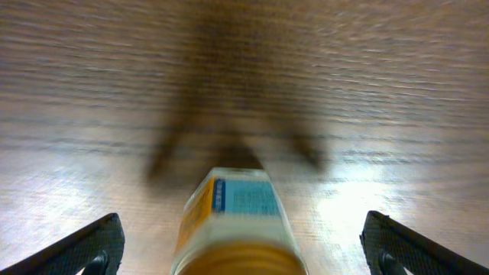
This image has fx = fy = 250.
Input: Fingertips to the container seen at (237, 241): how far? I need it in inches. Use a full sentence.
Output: The straight-line distance between the gripper tips and the container is 1.0 inches.
